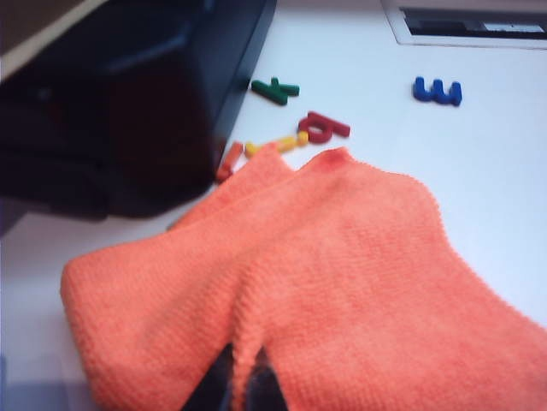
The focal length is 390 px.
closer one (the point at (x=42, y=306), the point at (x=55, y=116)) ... The point at (x=55, y=116).
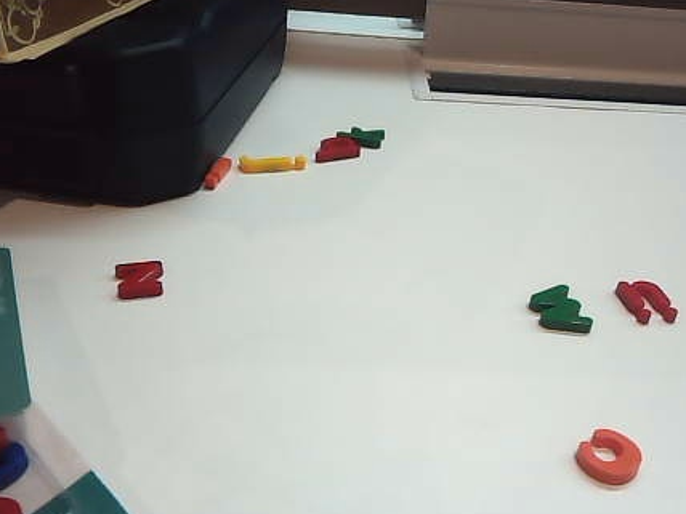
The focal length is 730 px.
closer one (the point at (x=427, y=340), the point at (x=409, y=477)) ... The point at (x=409, y=477).
